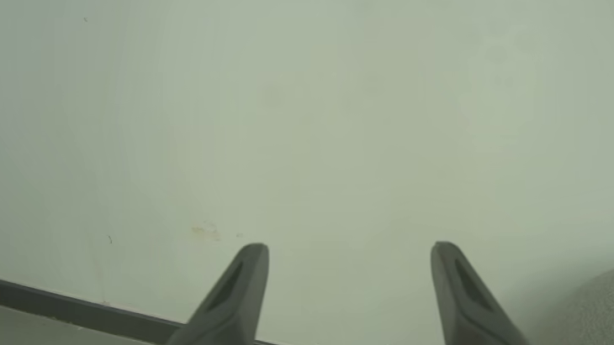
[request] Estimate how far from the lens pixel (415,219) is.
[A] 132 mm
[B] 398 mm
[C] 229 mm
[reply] B
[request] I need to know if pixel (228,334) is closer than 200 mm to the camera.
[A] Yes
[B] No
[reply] A
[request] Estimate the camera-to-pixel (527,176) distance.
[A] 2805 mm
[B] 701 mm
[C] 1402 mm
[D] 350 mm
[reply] D
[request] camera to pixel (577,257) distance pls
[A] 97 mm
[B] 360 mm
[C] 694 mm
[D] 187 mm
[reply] B
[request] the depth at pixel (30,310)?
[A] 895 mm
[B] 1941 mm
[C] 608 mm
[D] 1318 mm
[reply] C
